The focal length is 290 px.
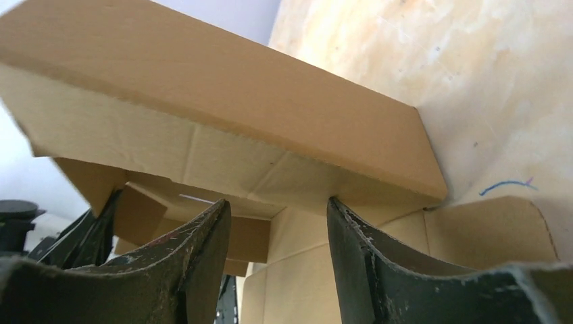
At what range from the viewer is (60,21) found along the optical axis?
0.11 m

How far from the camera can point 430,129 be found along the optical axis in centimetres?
15.6

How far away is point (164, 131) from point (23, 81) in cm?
4.6

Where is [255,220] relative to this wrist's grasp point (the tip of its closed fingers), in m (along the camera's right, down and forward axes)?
(-0.036, 0.052, 0.226)

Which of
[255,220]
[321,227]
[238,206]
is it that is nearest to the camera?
[321,227]

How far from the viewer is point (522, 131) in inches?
4.38

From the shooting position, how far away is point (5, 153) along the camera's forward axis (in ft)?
2.40

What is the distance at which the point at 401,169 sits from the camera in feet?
0.43

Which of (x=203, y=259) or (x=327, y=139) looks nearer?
(x=203, y=259)

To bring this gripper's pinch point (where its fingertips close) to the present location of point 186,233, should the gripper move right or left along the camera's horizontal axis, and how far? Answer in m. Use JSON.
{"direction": "left", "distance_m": 0.029}

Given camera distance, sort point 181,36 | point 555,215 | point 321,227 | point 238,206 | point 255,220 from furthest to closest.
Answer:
1. point 255,220
2. point 238,206
3. point 321,227
4. point 181,36
5. point 555,215

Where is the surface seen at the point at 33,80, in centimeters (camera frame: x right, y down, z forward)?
(-8.3, -2.7, 9.5)

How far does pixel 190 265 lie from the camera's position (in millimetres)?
84

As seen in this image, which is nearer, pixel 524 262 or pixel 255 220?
pixel 524 262

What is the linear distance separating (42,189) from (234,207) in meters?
0.72

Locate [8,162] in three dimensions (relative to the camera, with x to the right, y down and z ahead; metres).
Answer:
(-0.713, -0.004, 0.740)

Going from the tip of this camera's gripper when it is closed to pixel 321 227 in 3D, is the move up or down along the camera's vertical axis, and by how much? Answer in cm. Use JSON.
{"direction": "down", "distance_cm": 3.3}

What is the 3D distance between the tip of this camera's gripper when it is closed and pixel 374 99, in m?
0.08

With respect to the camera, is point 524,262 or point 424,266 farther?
point 524,262

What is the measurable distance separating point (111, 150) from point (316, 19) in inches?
13.64

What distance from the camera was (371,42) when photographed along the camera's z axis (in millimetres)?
236

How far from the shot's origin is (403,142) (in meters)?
0.14

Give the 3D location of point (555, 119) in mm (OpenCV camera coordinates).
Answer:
(95, -16, 102)

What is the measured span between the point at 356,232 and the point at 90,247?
0.26 metres

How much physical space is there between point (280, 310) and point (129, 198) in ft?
0.64

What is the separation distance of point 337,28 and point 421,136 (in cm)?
20.7

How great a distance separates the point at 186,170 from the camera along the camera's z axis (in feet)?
0.44
